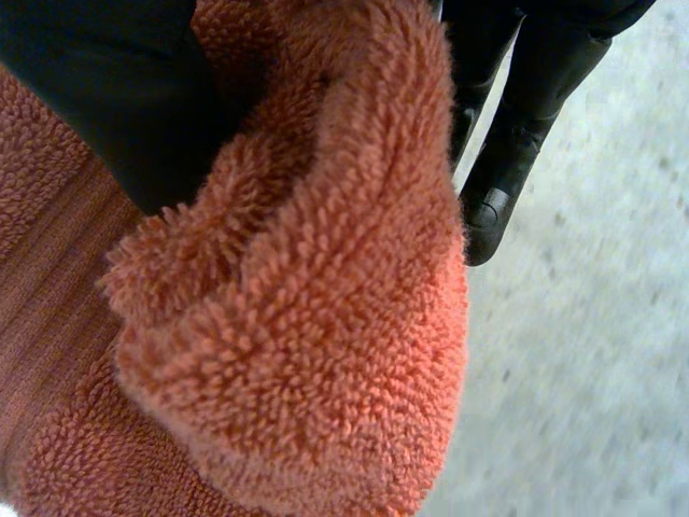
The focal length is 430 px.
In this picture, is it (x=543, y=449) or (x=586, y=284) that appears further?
(x=586, y=284)

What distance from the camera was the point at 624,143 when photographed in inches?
23.35

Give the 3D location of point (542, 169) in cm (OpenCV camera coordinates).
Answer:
(27.3, -11.6, 57.4)

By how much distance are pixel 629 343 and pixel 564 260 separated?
11.5 centimetres

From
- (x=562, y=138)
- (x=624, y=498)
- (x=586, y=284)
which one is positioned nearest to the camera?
(x=624, y=498)

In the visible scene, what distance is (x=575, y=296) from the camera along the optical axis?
1.638 feet

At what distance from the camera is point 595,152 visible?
587mm

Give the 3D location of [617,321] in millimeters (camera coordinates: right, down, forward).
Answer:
(321, 77, 488)

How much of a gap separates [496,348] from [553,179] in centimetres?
25.3

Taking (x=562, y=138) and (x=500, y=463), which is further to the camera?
(x=562, y=138)

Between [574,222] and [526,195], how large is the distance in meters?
0.068

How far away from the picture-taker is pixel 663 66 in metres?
0.654

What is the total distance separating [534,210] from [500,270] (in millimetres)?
103

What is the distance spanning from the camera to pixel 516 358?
469 millimetres

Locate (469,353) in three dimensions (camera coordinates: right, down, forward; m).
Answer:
(0.144, 0.110, 0.471)

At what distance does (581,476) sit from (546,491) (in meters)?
0.041

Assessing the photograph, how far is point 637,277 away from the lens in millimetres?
511

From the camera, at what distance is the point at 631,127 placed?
60.5 centimetres

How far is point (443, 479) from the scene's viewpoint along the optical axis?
41.9 cm

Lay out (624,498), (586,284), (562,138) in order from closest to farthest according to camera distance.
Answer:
(624,498)
(586,284)
(562,138)

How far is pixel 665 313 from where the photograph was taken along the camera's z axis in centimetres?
49.2

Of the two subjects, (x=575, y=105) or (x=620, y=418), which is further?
(x=575, y=105)

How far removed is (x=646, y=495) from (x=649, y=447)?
0.046 m
